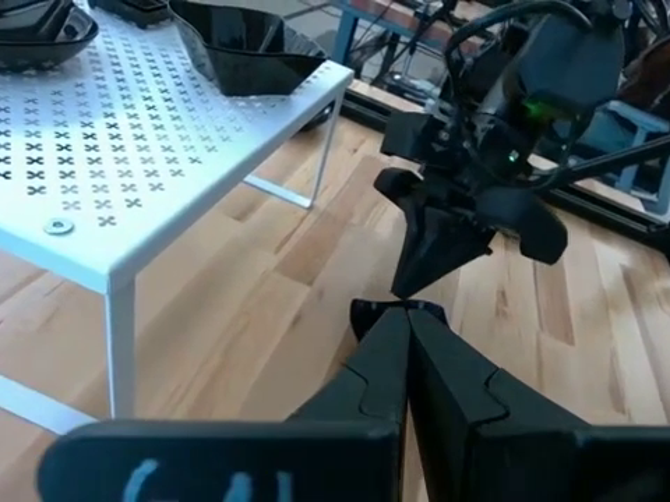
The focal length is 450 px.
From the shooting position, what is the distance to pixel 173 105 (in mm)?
280

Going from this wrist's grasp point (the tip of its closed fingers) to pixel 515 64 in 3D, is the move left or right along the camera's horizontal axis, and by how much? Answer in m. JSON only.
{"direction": "right", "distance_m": 0.097}

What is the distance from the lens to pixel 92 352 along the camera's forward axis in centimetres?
31.4

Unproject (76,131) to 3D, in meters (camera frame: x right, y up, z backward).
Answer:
(-0.127, 0.059, -0.232)

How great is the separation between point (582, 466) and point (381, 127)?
70.7cm

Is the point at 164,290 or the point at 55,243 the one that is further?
the point at 164,290

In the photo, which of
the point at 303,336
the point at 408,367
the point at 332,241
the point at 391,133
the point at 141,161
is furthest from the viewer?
the point at 332,241

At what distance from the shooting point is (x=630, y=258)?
2.035 feet

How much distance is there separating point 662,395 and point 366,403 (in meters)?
0.496

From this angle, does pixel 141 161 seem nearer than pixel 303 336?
Yes

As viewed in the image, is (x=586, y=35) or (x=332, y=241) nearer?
(x=586, y=35)

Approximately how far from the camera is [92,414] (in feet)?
0.927

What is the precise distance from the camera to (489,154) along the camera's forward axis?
33.0cm

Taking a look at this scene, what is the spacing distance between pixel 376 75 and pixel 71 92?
2580 millimetres

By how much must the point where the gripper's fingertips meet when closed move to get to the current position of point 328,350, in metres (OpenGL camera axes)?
(-0.024, -0.060, -0.255)

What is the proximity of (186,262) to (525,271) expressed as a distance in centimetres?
37.7

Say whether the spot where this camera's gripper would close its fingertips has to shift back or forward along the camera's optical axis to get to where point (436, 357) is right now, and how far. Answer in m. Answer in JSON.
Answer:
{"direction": "back", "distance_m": 0.031}

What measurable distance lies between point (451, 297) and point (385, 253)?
83mm

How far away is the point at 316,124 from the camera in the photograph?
65.7 cm

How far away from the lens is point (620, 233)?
0.670 meters

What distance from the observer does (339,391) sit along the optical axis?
0.065 metres

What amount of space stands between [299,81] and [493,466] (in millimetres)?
311

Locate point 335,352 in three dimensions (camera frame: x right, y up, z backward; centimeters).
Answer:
(0.1, -8.1, -36.4)

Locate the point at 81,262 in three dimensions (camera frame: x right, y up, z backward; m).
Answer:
(-0.092, -0.004, -0.172)

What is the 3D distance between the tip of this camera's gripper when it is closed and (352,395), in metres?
0.048

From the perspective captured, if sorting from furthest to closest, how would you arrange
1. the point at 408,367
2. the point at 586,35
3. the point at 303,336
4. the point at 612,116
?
the point at 612,116 > the point at 303,336 > the point at 586,35 > the point at 408,367

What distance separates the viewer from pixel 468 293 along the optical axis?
464mm
